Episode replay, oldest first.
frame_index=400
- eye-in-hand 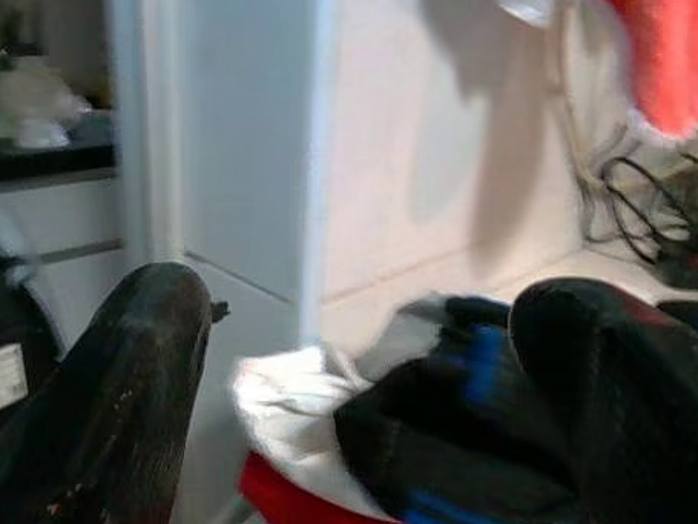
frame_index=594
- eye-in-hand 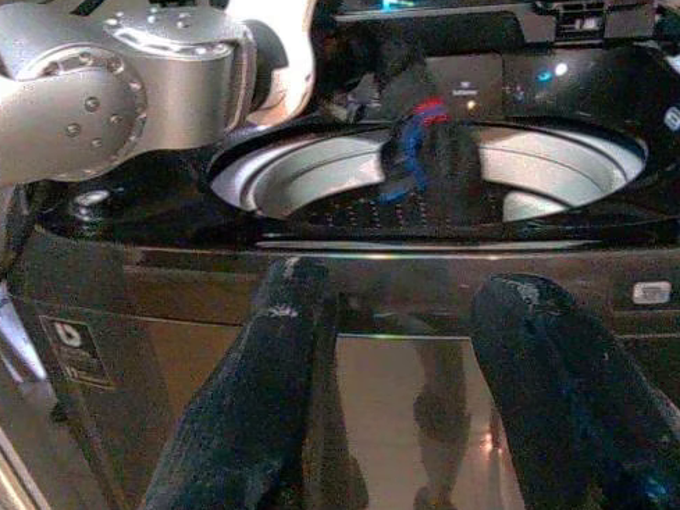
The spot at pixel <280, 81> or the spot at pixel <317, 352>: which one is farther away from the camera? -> Probably the spot at pixel <280, 81>.
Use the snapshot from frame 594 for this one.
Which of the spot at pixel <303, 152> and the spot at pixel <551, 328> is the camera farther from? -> The spot at pixel <303, 152> is further away.
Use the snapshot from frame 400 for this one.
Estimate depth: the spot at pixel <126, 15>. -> Close to 0.443 metres.
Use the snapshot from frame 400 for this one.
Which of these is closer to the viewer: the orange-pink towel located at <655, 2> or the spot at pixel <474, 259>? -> The orange-pink towel located at <655, 2>, by the look of it.
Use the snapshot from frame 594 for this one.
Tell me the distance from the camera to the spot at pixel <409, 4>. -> 0.609 metres.
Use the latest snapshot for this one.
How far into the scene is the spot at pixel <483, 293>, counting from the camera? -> 0.101 metres, roughly.
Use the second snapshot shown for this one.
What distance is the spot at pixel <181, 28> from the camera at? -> The camera is 0.241 metres from the spot at pixel <181, 28>.
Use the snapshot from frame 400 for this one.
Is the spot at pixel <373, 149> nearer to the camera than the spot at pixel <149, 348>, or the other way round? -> It's the spot at pixel <149, 348>.
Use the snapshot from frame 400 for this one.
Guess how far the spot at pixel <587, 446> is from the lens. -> Close to 0.085 metres.
